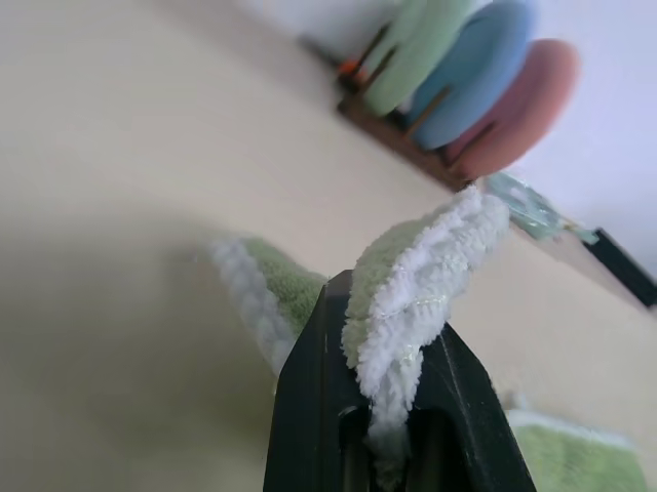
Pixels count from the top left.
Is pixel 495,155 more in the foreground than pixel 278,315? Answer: no
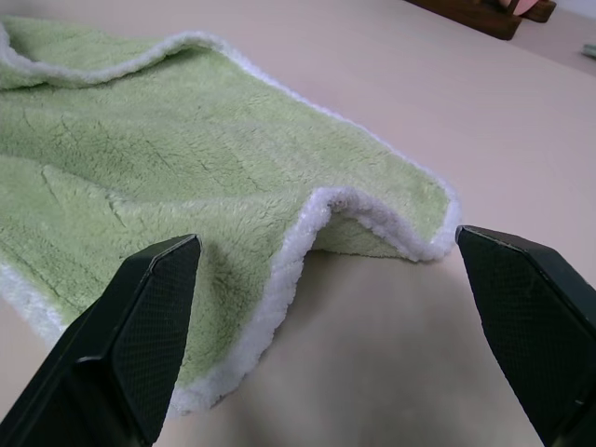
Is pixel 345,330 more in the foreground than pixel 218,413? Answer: no
